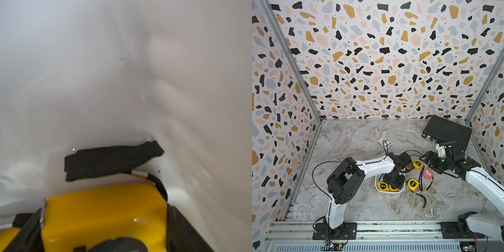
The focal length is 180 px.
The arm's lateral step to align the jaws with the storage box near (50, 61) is 22 millimetres left.
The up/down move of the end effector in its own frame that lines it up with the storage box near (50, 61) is 75 millimetres up.
